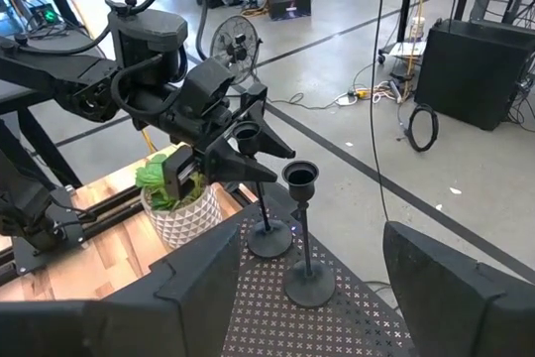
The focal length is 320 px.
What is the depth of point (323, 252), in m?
0.469
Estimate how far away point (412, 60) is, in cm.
261.0
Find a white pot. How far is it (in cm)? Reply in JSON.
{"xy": [182, 223], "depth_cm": 57.8}
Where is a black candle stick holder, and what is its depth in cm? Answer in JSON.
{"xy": [310, 279], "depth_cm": 42.2}
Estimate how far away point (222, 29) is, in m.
2.666
